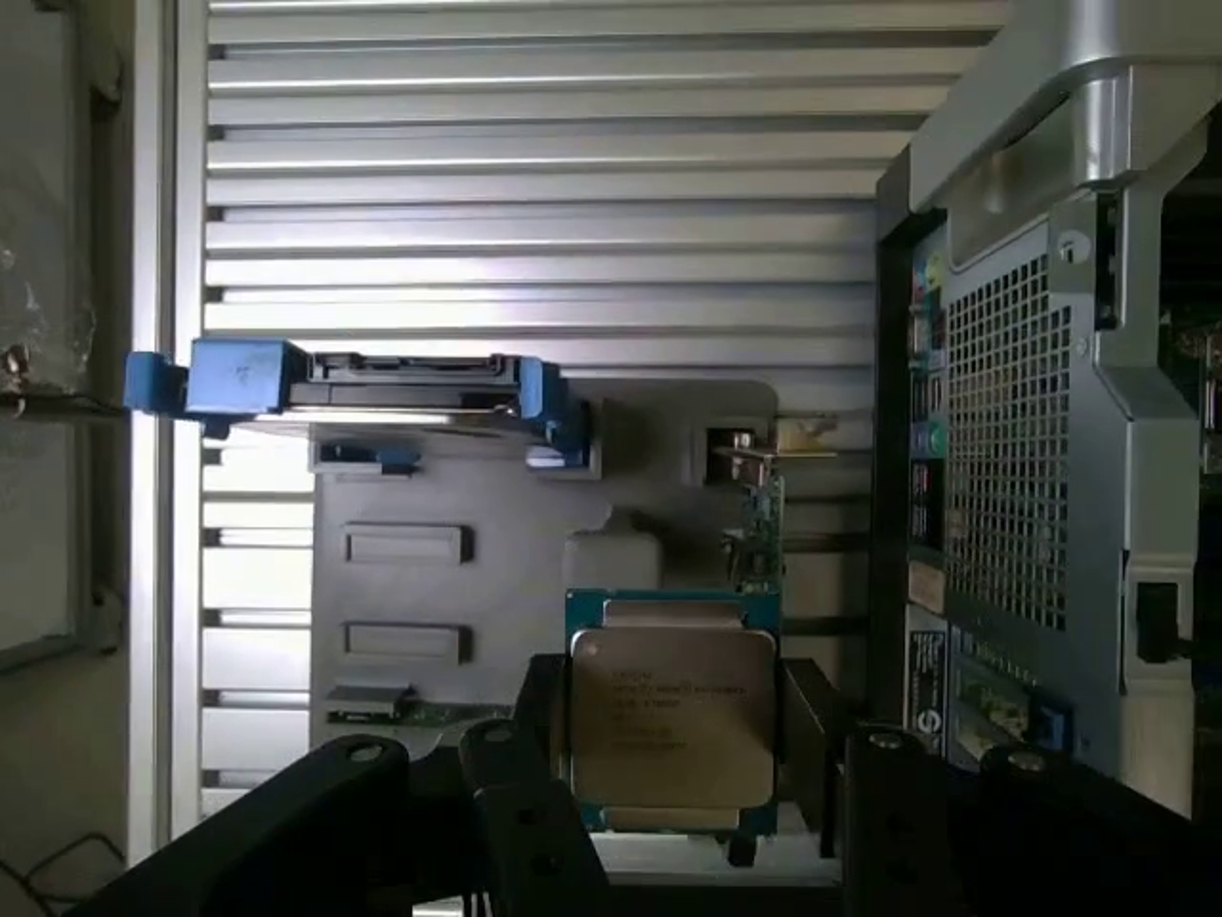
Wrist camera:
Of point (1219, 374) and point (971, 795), point (1219, 374) is lower.
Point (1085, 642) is 0.15 m above the table.
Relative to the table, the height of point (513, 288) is 0.00 m.
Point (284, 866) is 0.28 m above the table.
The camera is 0.36 m above the table.
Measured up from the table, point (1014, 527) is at 0.11 m.
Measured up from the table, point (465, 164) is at 0.00 m.
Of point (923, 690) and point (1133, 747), point (923, 690) is lower.
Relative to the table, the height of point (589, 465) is 0.04 m.
